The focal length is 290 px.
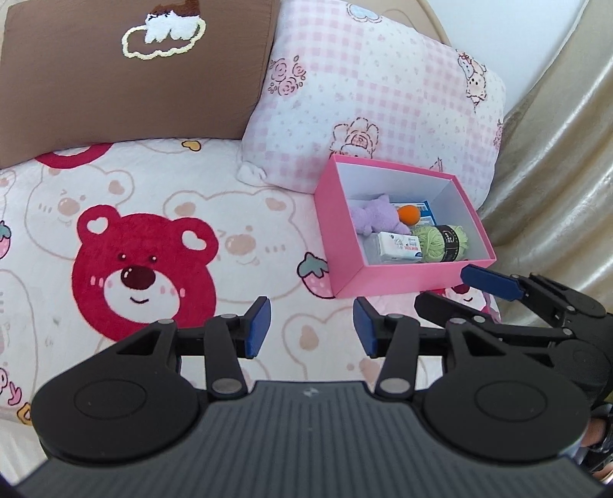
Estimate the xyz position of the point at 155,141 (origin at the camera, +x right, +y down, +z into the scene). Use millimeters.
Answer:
(-301, -186, 482)

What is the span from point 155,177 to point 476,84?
709 mm

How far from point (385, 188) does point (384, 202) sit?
0.039 meters

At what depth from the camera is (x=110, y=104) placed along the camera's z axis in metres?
0.382

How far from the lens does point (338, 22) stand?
1.346ft

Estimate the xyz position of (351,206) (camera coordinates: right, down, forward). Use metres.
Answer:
(0.082, -0.058, 0.551)

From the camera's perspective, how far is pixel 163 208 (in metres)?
0.424

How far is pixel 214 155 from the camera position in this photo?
51.2 centimetres

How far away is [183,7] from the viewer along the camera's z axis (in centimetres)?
32.7

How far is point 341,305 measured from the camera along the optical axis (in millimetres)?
428

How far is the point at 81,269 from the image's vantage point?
1.058 ft

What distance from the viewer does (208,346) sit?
79 millimetres

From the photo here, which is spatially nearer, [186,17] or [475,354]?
[475,354]

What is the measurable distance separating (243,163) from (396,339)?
1.584 feet

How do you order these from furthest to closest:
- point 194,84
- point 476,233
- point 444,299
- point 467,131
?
1. point 467,131
2. point 476,233
3. point 194,84
4. point 444,299

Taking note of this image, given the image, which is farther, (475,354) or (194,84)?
(194,84)

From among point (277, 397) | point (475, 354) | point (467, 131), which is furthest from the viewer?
point (467, 131)

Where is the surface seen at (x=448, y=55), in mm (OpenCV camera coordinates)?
(301, -391, 473)

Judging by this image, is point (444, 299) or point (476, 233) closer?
point (444, 299)

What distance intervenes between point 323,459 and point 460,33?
0.827 m

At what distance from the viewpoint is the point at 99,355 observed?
6.0 centimetres

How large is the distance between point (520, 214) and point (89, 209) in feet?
3.663

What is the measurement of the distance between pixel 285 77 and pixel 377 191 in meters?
0.279
